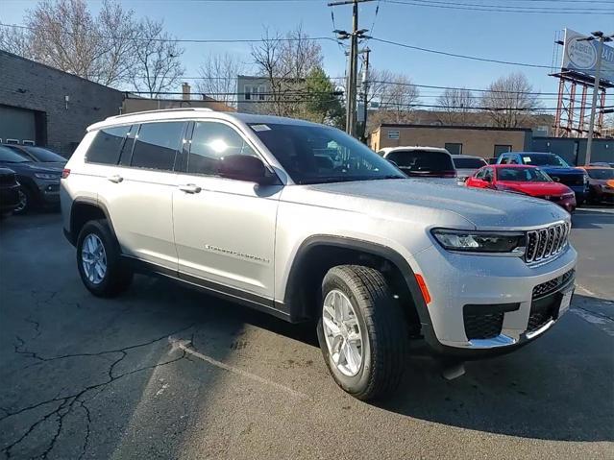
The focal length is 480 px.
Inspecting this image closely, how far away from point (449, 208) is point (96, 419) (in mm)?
2403

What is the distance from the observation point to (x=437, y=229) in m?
2.66

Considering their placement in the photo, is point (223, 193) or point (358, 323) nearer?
point (358, 323)

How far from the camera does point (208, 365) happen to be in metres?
3.57

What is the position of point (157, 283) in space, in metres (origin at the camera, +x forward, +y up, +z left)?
(5.77, -0.64, 1.79)

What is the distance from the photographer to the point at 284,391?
321 centimetres

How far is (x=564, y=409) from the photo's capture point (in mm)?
3037

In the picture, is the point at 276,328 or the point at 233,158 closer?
the point at 233,158

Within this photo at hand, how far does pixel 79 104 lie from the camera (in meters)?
23.7

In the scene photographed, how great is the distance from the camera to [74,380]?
332 cm

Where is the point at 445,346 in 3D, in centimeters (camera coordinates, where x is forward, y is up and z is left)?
(269, -65, -77)

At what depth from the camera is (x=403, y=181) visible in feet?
12.6

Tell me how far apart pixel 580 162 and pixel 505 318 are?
4589cm

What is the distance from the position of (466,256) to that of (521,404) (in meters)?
1.19

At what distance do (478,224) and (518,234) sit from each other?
268 millimetres

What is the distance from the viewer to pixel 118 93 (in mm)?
28270

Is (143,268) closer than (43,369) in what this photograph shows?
No

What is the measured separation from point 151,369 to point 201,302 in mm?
1553

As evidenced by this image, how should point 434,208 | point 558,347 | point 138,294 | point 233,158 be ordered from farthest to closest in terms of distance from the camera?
point 138,294 > point 558,347 > point 233,158 > point 434,208

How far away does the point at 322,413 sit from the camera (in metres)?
2.94

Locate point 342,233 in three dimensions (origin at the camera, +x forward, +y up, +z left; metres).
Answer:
(3.01, -0.02, -0.22)

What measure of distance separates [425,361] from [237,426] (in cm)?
157

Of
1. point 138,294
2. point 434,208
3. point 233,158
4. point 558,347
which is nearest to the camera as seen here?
point 434,208
